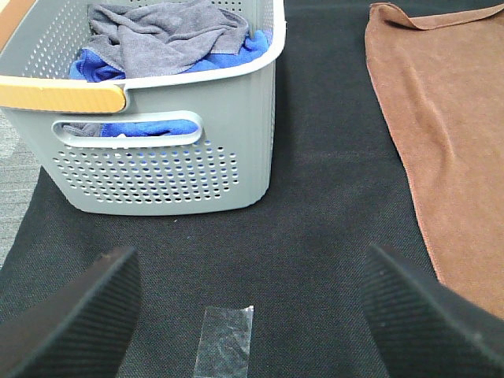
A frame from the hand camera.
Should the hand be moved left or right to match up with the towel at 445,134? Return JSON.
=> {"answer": "right"}
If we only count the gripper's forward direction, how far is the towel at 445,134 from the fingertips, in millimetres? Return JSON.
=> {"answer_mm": 363}
